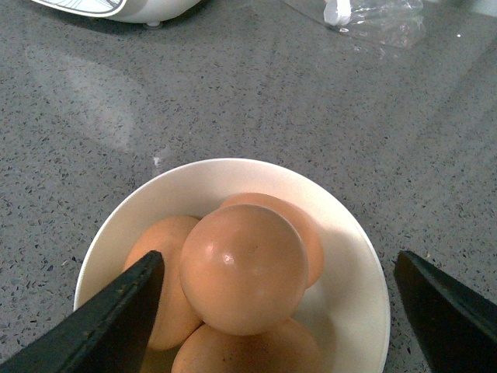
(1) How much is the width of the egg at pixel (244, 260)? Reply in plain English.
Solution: Best guess: 1.5 in.
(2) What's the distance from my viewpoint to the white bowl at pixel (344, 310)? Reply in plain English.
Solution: It's roughly 5.2 in from the lens.
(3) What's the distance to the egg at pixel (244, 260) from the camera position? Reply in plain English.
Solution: It's roughly 3.4 in from the lens.
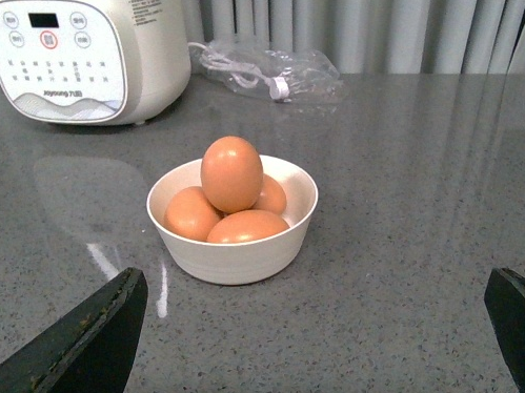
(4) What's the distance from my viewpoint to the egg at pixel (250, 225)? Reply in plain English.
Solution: It's roughly 10.5 in from the lens.
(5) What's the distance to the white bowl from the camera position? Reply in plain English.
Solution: It's roughly 10.1 in from the lens.
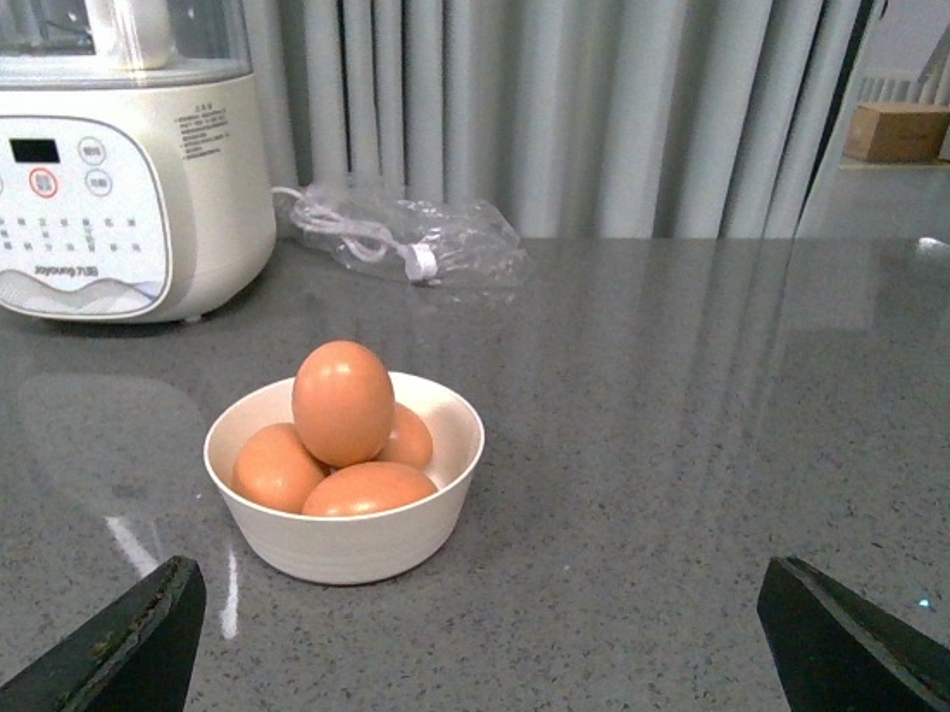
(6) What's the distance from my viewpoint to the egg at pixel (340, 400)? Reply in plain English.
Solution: It's roughly 10.6 in from the lens.
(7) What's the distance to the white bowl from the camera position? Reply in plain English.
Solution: It's roughly 10.1 in from the lens.
